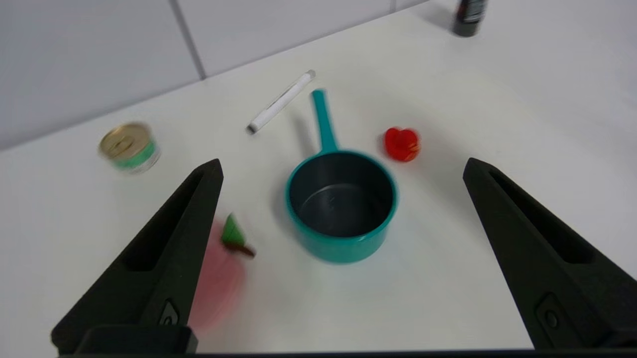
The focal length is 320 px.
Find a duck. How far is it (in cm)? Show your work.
Pixel: (402, 144)
Edges: (382, 144), (420, 144)
Size in pixels = 420 - 382 = 38 px
Actual size ≈ 4.7 cm
Depth = focal length × actual size / size in pixels = 320 × 4.7 / 38 = 39.6 cm
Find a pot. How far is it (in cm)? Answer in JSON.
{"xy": [342, 205], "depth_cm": 37.6}
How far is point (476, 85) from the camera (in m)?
0.500
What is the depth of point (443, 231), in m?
0.353
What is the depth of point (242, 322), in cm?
30.9
